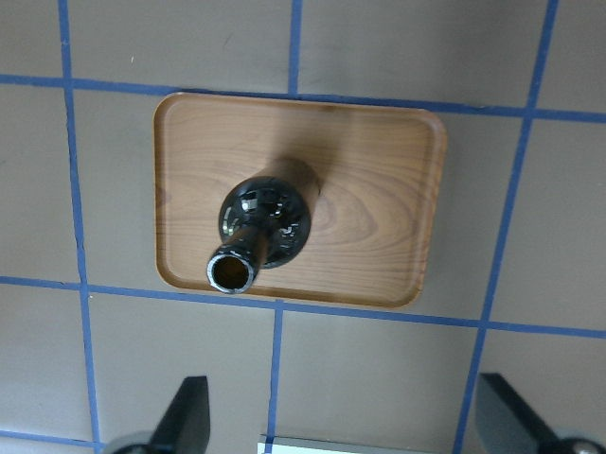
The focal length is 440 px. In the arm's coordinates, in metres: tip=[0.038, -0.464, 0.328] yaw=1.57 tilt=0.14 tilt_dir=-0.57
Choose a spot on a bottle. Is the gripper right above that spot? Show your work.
Bottle: pixel (266, 212)
Where the gripper would land: (341, 210)
Gap right in the image ≈ -0.052 m
Gap up in the image ≈ 0.033 m
Image right, in the arm's axes = (cos(yaw), sin(yaw)) = (cos(1.57), sin(1.57)) = (0.001, 1.000)
Image up, in the arm's axes = (-sin(yaw), cos(yaw)) = (-1.000, 0.001)
Move = gap right × image right + gap up × image up = -0.052 × (0.001, 1.000) + 0.033 × (-1.000, 0.001) = (-0.033, -0.052) m
New position = tip + move = (0.038, -0.464) + (-0.033, -0.052) = (0.005, -0.516) m
Length of the move = √((-0.033)² + (-0.052)²) = 0.062 m
Lined up (within 0.02 m)? 0.062 ≥ 0.02, so no
